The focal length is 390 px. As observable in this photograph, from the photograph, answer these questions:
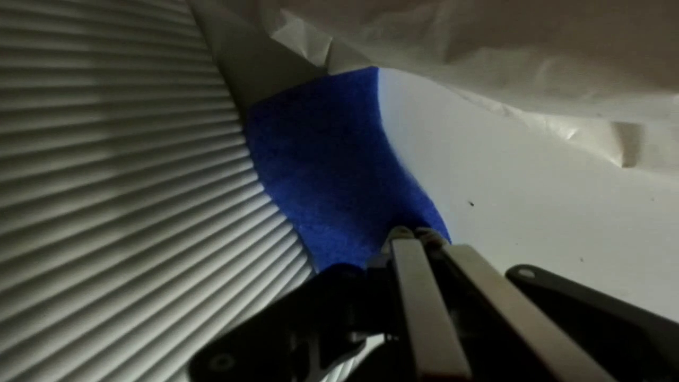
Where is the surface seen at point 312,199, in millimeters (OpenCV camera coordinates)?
(-13, 3, 178)

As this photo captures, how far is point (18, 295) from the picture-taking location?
0.106 metres

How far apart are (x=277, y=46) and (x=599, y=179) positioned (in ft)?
0.496

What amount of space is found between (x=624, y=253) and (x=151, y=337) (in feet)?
0.597

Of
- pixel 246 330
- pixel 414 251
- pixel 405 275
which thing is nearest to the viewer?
pixel 246 330

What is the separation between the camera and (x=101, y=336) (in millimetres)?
119

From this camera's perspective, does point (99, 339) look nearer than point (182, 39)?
Yes

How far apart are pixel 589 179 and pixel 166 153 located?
168mm

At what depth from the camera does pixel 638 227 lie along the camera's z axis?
15.4cm

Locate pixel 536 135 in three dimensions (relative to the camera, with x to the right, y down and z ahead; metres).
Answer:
(0.079, -0.024, 0.159)

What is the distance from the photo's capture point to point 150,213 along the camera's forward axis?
0.463 ft

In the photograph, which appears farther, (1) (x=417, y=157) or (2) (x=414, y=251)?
(1) (x=417, y=157)

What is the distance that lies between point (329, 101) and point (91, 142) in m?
0.093

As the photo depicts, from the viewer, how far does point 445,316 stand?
0.297ft

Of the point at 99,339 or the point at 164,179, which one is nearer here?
the point at 99,339

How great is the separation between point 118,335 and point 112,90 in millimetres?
87

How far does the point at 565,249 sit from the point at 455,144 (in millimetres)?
65

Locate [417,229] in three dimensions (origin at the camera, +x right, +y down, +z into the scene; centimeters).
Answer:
(3.2, 1.6, 16.6)

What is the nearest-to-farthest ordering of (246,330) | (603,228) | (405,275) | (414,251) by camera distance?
(246,330)
(405,275)
(414,251)
(603,228)

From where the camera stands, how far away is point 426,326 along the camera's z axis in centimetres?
8.7

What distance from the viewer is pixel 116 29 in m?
0.154

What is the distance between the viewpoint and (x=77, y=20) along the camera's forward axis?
0.143 m

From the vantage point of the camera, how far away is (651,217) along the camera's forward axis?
0.151m
